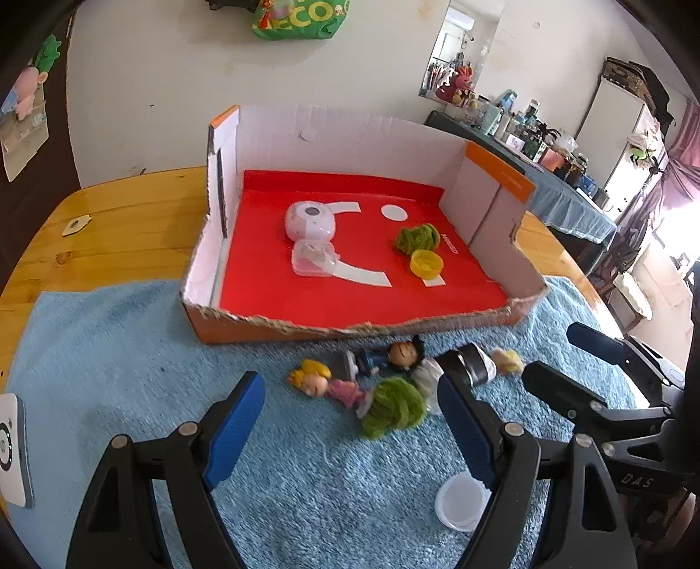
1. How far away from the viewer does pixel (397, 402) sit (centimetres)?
14 centimetres.
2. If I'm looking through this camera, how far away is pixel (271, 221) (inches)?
10 inches.
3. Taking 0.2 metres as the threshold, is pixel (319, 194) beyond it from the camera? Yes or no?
Yes.
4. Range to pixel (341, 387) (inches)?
6 inches.
